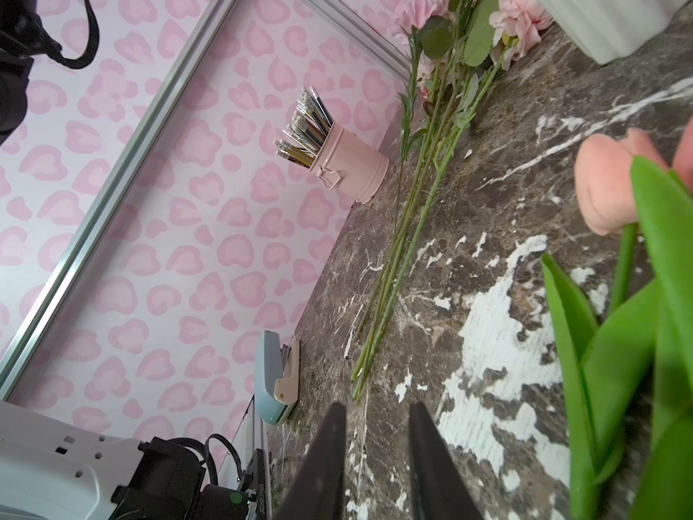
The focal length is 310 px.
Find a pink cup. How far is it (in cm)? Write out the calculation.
Pixel: (347, 165)
Edges: (338, 188), (363, 142)
Size in pixels = √((363 − 338)² + (188 − 142)²) = 52 px
Actual size ≈ 8.4 cm
Distance from the camera = focal length × actual size / size in pixels = 310 × 8.4 / 52 = 50.1 cm
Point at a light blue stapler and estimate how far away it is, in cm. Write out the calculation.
Pixel: (275, 384)
Edges: (275, 424), (278, 335)
Size in pixels = √((278 − 275)² + (424 − 335)²) = 89 px
Actual size ≈ 13.4 cm
Distance from the camera = focal length × actual size / size in pixels = 310 × 13.4 / 89 = 46.7 cm
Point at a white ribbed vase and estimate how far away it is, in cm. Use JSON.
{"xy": [612, 1], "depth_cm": 17.5}
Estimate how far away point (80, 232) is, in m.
0.534
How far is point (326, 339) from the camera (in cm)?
44.3
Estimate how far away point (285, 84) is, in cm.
67.7
